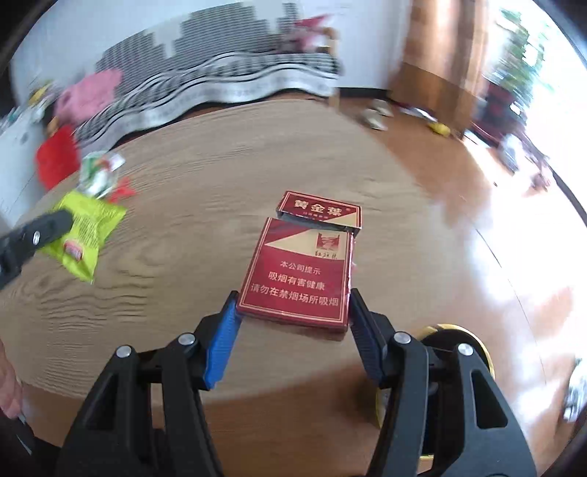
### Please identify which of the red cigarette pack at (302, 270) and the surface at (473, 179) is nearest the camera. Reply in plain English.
Between the red cigarette pack at (302, 270) and the surface at (473, 179), the one closer to the camera is the red cigarette pack at (302, 270).

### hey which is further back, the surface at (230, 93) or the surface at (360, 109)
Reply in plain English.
Between the surface at (230, 93) and the surface at (360, 109), the object deeper in the scene is the surface at (360, 109).

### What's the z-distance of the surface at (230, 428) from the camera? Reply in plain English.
The distance between the camera and the surface at (230, 428) comes out to 0.109 m.

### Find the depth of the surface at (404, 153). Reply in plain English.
The z-distance from the camera to the surface at (404, 153) is 1.085 m.

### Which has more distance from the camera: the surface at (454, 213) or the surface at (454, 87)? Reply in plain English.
Between the surface at (454, 87) and the surface at (454, 213), the greater distance from the camera belongs to the surface at (454, 87).

